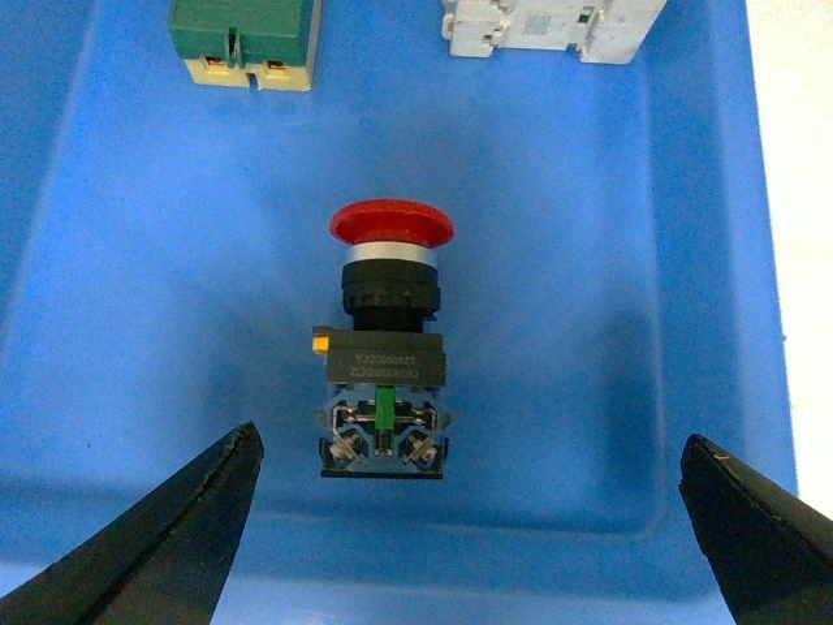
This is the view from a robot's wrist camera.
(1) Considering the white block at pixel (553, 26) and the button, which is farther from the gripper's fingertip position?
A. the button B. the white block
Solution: B. the white block
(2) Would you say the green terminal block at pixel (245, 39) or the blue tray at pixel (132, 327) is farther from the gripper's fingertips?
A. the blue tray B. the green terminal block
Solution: B. the green terminal block
